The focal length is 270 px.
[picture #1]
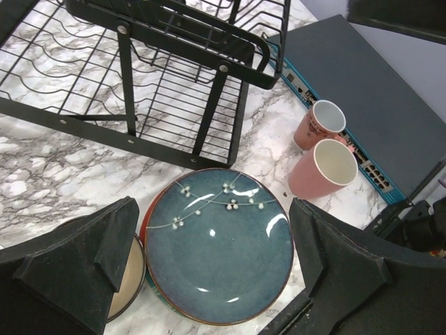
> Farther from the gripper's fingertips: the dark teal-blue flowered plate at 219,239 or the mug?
mug
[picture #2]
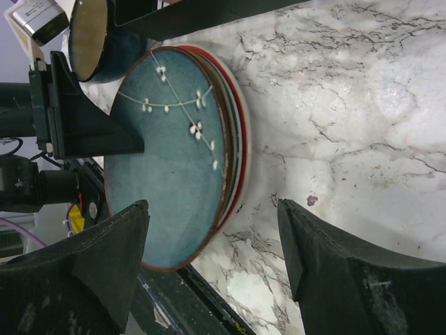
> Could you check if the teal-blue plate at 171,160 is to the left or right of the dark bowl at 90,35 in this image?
right
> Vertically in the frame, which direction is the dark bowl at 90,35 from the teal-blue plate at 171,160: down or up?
up
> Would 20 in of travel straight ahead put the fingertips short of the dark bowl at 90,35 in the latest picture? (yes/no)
no
